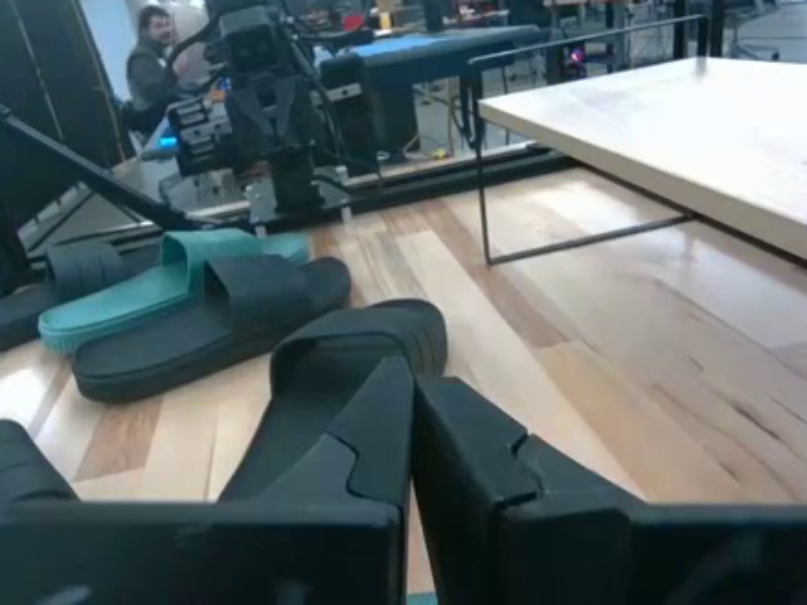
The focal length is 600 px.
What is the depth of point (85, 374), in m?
0.44
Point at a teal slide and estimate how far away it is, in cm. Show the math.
Pixel: (114, 309)
Edge pixels: (39, 322), (257, 239)
Size in the image = √((257 - 39)² + (322 - 239)²) = 233 px
Real size ≈ 20.9 cm
Distance = focal length · real size / size in the image = 600 · 20.9 / 233 = 53.8 cm
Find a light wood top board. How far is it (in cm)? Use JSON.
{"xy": [787, 148], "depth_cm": 26.2}
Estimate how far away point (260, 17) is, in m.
0.54
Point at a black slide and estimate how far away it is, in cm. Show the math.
Pixel: (265, 293)
Edge pixels: (74, 370), (344, 264)
Size in the image = √((344 - 74)² + (370 - 264)²) = 290 px
Real size ≈ 23.5 cm
Distance = focal length · real size / size in the image = 600 · 23.5 / 290 = 48.6 cm
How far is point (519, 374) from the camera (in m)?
0.39
